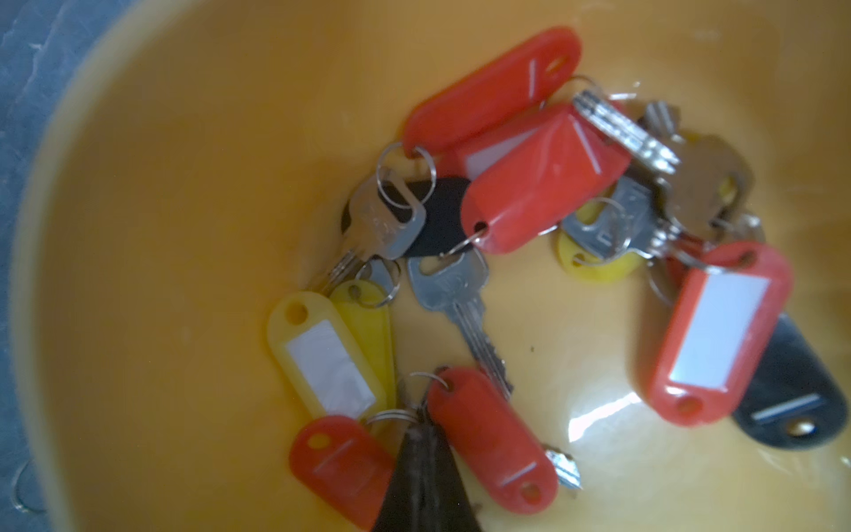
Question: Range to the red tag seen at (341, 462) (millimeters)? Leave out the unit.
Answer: 84

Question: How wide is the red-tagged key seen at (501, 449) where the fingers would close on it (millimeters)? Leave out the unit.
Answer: 21

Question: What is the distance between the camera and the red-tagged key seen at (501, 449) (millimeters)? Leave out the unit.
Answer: 89

